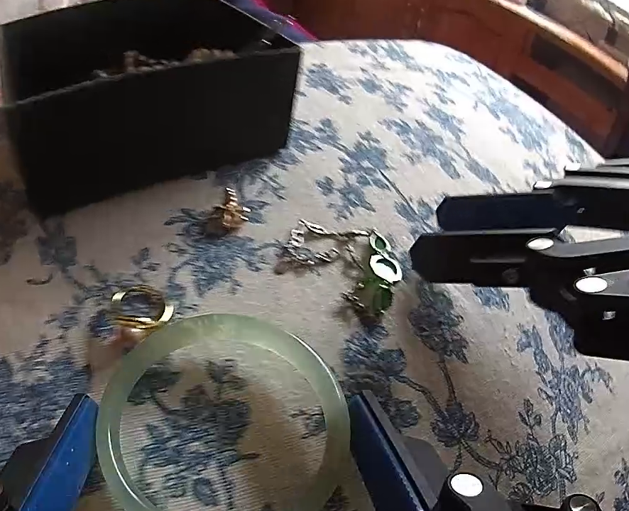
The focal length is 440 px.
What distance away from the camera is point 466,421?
138 mm

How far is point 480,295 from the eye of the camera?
0.179m

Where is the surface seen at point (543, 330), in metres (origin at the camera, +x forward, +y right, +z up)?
(0.174, 0.104, -0.030)

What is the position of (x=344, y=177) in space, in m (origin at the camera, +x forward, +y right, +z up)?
(0.213, 0.016, 0.038)

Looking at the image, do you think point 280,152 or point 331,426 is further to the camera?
point 280,152

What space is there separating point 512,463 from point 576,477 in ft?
0.111

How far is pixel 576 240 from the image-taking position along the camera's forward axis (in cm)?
22.8

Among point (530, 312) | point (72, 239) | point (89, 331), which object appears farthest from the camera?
point (530, 312)

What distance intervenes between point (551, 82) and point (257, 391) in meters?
1.293

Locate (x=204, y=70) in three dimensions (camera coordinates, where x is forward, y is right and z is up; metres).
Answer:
(0.156, -0.040, 0.073)

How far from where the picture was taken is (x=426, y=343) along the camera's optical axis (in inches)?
6.16

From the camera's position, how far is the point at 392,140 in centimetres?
24.7

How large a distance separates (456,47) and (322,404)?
4.692 ft

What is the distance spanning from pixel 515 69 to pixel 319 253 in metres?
1.275

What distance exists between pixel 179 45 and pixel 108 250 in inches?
6.65

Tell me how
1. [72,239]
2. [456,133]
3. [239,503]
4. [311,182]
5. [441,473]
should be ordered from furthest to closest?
[456,133], [311,182], [72,239], [239,503], [441,473]

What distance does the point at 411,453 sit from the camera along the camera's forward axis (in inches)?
3.43

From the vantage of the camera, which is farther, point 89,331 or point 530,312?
point 530,312

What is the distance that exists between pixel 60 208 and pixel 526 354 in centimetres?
20.3

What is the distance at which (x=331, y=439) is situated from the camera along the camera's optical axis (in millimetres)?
117

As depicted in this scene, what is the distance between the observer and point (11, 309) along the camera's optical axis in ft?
0.418

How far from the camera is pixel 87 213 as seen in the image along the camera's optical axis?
0.542 ft

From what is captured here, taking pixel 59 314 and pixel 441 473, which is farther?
pixel 59 314
